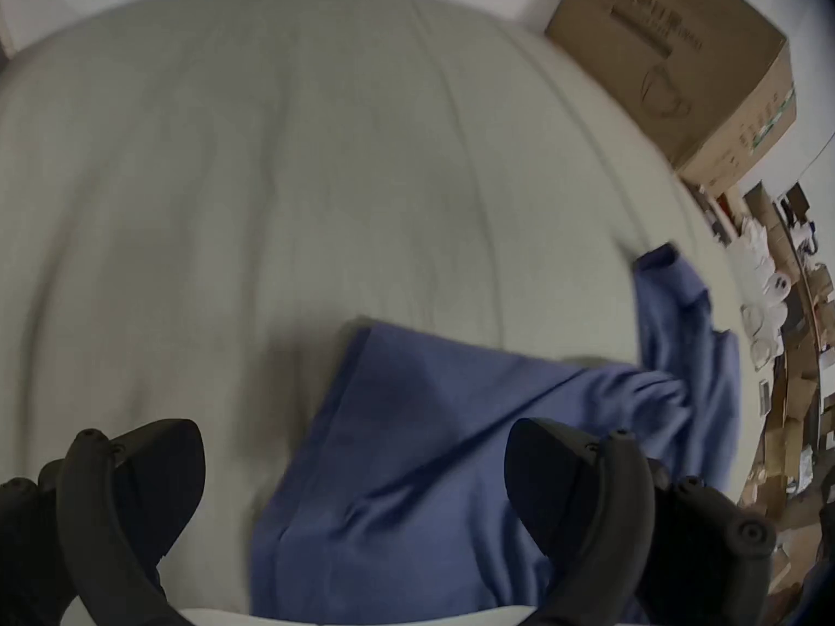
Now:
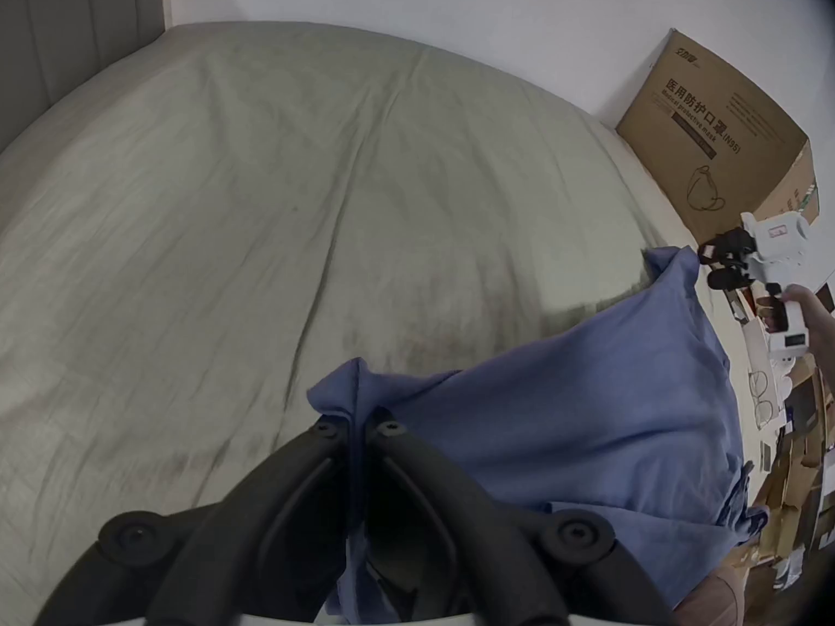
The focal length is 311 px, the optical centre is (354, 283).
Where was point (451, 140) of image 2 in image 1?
[248, 95]
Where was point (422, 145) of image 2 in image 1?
[189, 123]
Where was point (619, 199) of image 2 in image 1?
[554, 117]
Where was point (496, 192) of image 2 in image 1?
[302, 163]
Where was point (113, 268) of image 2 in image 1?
out of view
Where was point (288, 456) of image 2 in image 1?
on the gripper
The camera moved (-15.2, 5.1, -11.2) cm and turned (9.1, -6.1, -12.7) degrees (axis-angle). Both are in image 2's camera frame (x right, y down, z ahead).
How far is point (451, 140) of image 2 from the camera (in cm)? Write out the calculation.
Same point in image 1: (248, 95)
Lens distortion: too large to triangulate
Depth ≈ 35.3 cm
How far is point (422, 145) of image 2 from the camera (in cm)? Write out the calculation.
Same point in image 1: (189, 123)
Lens distortion: too large to triangulate
Depth ≈ 32.9 cm
